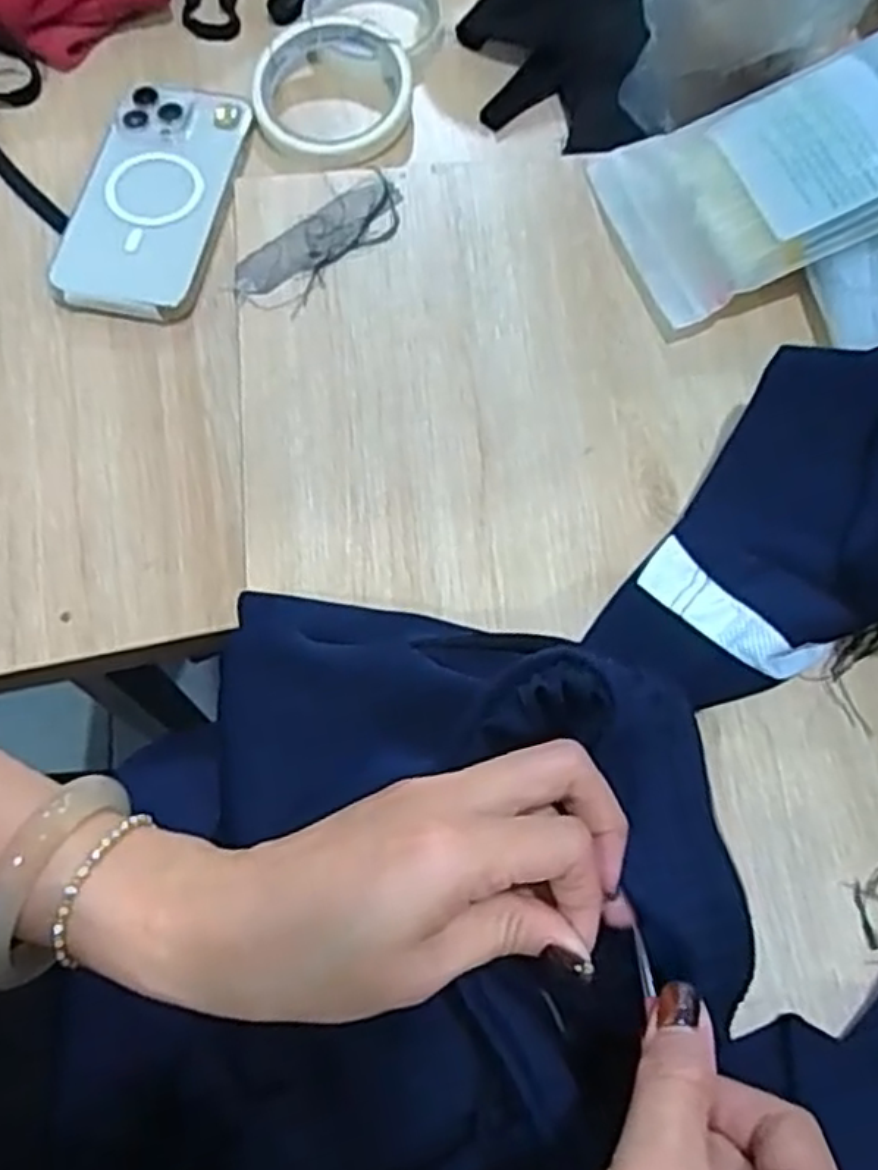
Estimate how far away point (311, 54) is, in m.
0.542
